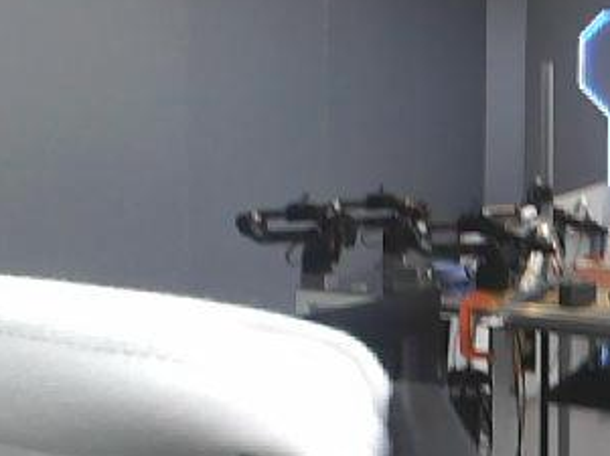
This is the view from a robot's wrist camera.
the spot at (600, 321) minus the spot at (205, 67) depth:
-4.0 ft
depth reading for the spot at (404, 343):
7.9 ft
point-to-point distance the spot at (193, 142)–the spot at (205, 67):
0.9 ft
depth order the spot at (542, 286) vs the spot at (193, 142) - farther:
The spot at (193, 142)
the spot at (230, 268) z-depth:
12.4 ft
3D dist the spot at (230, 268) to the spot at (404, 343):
4.8 ft
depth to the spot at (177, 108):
11.6 ft
